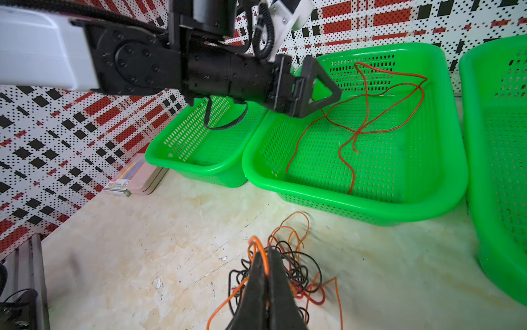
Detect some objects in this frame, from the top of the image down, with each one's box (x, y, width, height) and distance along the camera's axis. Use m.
- green plastic basket: [242, 43, 226, 183]; 0.256 m
- green plastic basket: [145, 97, 122, 91]; 0.490 m

